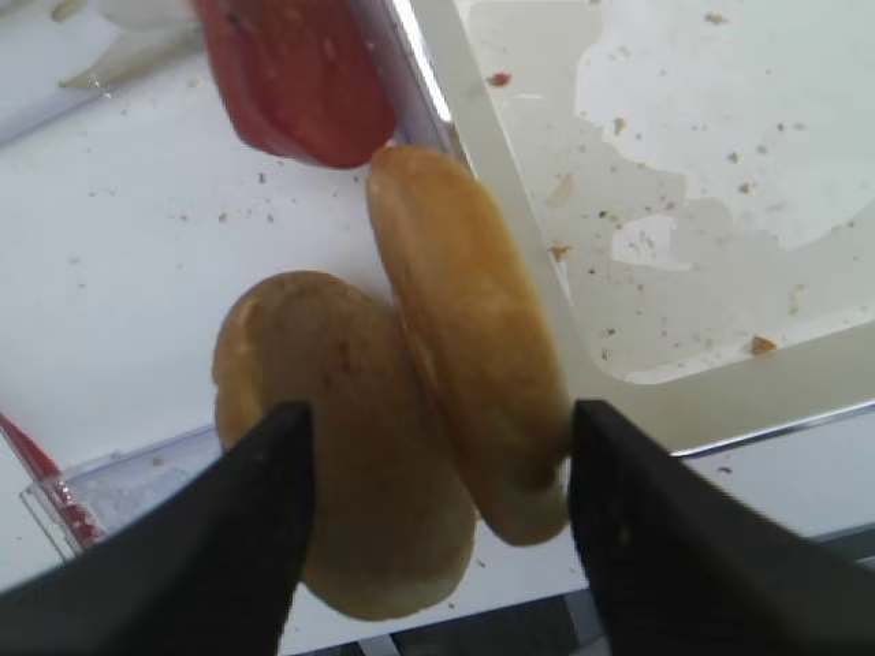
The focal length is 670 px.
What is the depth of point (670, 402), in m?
0.192
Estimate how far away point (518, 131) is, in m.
0.177
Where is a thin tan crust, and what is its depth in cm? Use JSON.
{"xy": [305, 338], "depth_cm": 13.6}
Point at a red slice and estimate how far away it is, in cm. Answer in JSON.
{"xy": [298, 82], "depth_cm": 13.4}
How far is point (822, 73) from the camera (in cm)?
16.4
